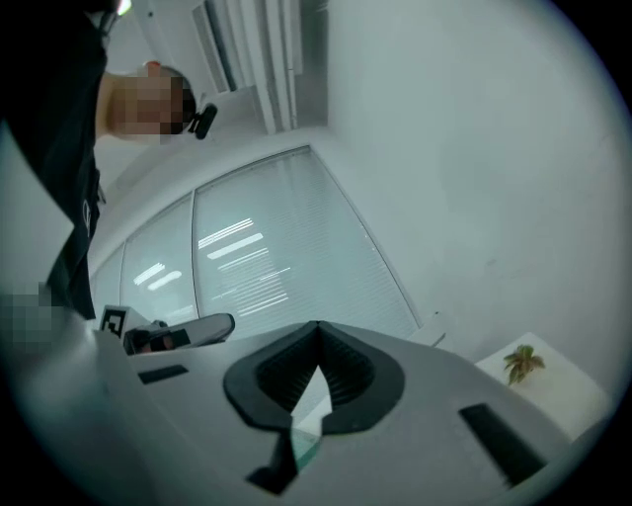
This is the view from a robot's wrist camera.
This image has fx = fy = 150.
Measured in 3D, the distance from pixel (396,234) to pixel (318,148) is 922 millimetres.
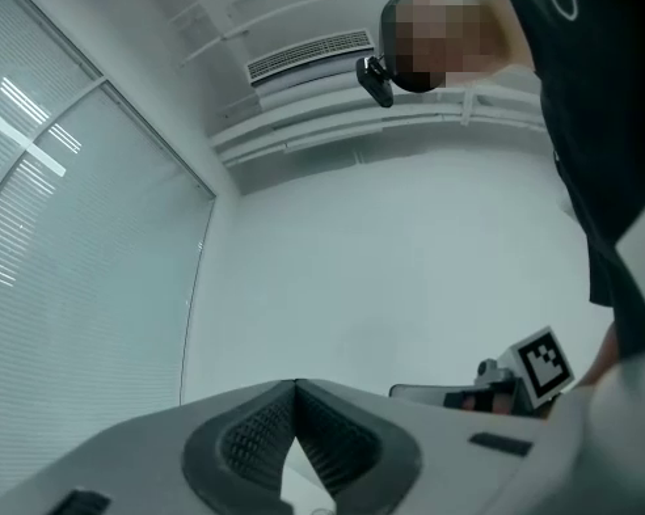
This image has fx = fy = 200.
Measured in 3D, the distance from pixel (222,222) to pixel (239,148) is 627 millimetres.
